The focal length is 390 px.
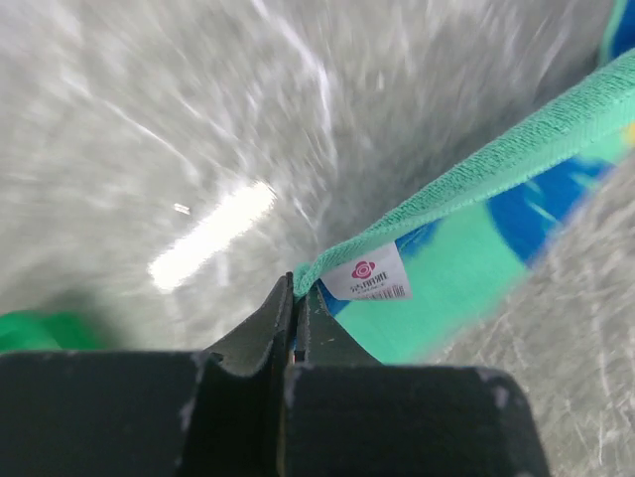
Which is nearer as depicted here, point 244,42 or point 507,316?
point 244,42

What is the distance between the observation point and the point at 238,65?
288mm

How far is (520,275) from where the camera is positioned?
31.8 centimetres

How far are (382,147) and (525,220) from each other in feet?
0.41

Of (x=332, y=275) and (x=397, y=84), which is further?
(x=397, y=84)

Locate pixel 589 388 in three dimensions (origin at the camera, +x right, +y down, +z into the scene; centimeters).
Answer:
(23.8, 12.8, 33.4)

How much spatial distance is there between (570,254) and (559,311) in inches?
1.91

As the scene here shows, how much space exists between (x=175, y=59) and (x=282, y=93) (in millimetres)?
83

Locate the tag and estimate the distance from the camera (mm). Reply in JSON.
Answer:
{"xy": [370, 278], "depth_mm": 147}

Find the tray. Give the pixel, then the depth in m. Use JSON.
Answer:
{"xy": [41, 334], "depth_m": 0.241}

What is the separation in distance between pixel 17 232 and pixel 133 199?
3.61 inches

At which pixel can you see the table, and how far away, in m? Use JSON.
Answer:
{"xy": [150, 119], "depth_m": 0.289}

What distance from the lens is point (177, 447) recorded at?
3.2 centimetres

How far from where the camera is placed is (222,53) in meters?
0.29

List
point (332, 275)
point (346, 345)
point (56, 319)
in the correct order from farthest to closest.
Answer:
point (56, 319)
point (332, 275)
point (346, 345)

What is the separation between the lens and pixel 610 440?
341 millimetres

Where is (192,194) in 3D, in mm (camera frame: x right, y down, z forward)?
(-94, -36, 296)

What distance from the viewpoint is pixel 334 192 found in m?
0.30

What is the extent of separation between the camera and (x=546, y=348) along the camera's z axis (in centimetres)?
32.7

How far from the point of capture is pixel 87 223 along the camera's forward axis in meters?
0.29
